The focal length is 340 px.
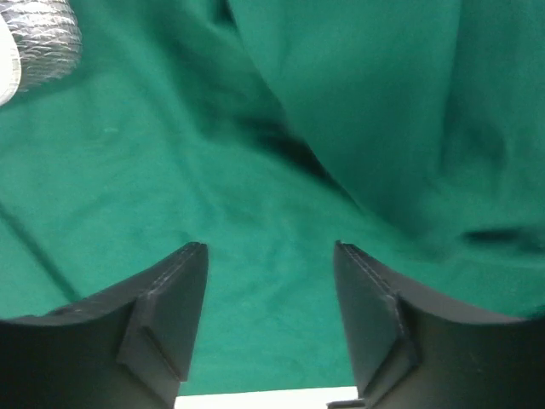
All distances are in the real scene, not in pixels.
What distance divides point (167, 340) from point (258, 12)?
0.16 metres

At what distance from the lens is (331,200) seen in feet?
0.75

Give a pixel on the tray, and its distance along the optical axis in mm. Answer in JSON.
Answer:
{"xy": [43, 38], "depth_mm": 156}

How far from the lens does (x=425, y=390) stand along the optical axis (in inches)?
2.61

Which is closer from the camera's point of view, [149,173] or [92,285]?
[149,173]

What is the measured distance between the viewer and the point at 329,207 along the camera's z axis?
0.23 meters

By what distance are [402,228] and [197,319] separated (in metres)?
0.16

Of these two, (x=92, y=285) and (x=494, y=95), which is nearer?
(x=494, y=95)

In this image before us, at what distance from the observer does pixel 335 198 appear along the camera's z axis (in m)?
0.23

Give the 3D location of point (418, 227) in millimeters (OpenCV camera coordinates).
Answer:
(102, 16, 231)

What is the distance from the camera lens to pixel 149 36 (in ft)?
0.61

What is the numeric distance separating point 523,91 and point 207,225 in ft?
0.70

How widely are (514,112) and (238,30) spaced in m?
0.16

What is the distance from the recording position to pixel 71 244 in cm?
27.7

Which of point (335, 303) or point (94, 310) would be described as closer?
point (94, 310)

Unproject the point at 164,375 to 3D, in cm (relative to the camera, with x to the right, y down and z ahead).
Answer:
(-3.0, 4.9, 9.5)

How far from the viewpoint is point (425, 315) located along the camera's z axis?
0.07 meters

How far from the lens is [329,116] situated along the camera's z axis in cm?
20.0
